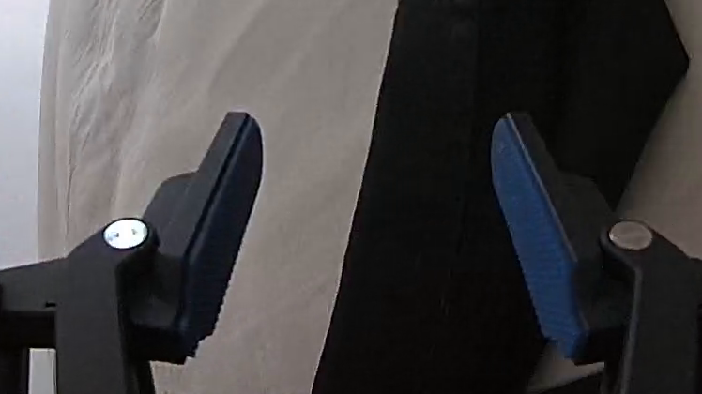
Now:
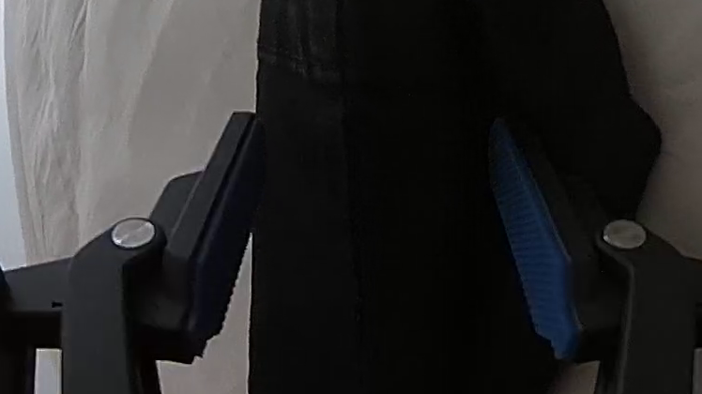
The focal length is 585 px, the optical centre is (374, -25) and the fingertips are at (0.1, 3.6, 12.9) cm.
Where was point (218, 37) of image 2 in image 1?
[334, 0]
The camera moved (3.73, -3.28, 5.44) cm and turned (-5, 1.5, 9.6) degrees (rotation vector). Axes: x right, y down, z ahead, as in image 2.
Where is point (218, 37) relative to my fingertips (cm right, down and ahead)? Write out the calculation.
Same point in image 1: (334, 0)
Lens distortion: small
With the camera's turn undone = (334, 0) rotated by (5, -1.5, -9.6) degrees = (319, -43)
Disparity in x = 319 - 218 = 101 px
Pixels from centre = 319 - 374 = -55 px
Depth = (focal length * move right - pixels from centre * move ahead) / disparity = (585 * 3.73 - (-55) * 5.44) / 101 = (2182.05 - (-299.2)) / 101 = 2481.25 / 101 = 24.6 cm
Right of the camera: about -6.8 cm
Down from the camera: about 2.7 cm
From the fingertips = (right, down, depth) - fingertips = (-6.8, 2.7, 24.6) - (0.1, 3.6, 12.9) = (-6.9, -0.9, 11.7) cm
Is that point where the fingertips would close? no
